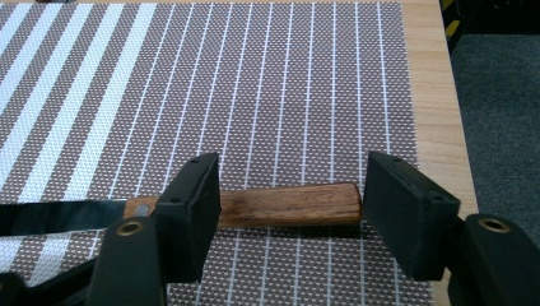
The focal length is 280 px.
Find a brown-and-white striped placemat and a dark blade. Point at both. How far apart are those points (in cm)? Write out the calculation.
Brown-and-white striped placemat: at (145, 86), depth ≈ 15.5 cm
Dark blade: at (52, 217), depth ≈ 12.5 cm
Difference across the image ≈ 7.3 cm
Depth difference = 15.5 − 12.5 = 3.0 cm
Total distance = √(difference across the image² + depth difference²) = √(7.3² + 3.0²) = 7.9 cm
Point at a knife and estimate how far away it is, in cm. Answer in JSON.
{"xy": [322, 204], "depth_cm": 11.1}
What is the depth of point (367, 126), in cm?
13.4
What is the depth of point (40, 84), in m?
0.161
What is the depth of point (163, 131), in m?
0.142
